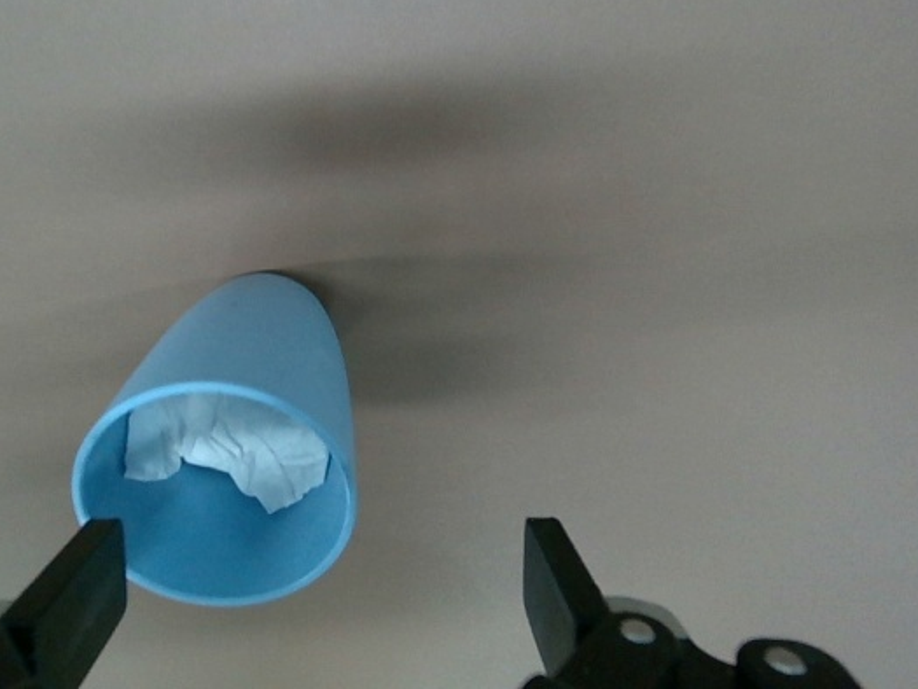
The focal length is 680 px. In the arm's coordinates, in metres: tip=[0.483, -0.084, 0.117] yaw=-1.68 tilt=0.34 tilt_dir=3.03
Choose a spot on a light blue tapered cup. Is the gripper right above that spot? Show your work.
Light blue tapered cup: pixel (256, 340)
Where the gripper would land: (334, 409)
Offset right in the image ≈ -0.022 m
Offset up in the image ≈ 0.025 m
Image right, in the arm's axes = (cos(yaw), sin(yaw)) = (cos(-1.68), sin(-1.68)) = (-0.109, -0.994)
Image up, in the arm's axes = (-sin(yaw), cos(yaw)) = (0.994, -0.109)
Move = offset right · image right + offset up · image up = -0.022 · (-0.109, -0.994) + 0.025 · (0.994, -0.109) = (0.027, 0.019) m
Goal = tip + move = (0.483, -0.084) + (0.027, 0.019) = (0.510, -0.065) m
Distance to move = √(0.027² + 0.019²) = 0.033 m
Lined up (within 0.02 m)? 0.033 ≥ 0.02, so no
